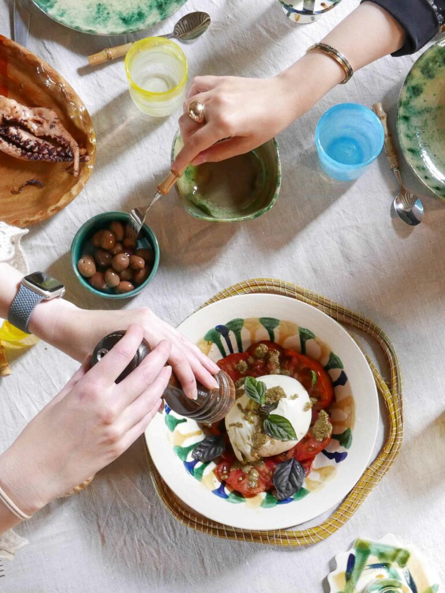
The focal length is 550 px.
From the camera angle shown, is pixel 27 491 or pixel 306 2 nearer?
pixel 27 491

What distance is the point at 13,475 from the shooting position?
2.20 feet

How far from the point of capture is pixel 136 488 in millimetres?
959

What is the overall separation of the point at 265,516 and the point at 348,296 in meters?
0.41

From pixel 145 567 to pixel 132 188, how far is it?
0.67 metres

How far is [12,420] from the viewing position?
3.18ft

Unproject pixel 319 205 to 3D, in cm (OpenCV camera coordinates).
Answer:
(18, -17, 101)

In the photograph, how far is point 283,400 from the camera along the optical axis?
0.87 meters

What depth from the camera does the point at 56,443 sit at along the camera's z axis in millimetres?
664

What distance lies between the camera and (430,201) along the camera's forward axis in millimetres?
1009

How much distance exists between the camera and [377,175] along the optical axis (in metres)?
1.01

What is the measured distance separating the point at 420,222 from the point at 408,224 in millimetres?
21

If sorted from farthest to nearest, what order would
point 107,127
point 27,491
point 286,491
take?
point 107,127 → point 286,491 → point 27,491

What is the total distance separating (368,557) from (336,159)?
0.71 m

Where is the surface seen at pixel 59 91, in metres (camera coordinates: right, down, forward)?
(-0.28, -0.35, 0.93)

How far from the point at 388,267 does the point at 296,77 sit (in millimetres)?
377

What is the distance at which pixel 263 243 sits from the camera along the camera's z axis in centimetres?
100

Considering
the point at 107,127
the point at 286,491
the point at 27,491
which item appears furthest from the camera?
the point at 107,127

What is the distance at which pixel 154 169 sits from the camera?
3.32ft

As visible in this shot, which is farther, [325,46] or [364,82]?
[364,82]

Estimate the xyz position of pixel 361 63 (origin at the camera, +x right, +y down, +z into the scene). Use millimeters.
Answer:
(229, -383, 899)

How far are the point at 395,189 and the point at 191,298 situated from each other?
43 centimetres
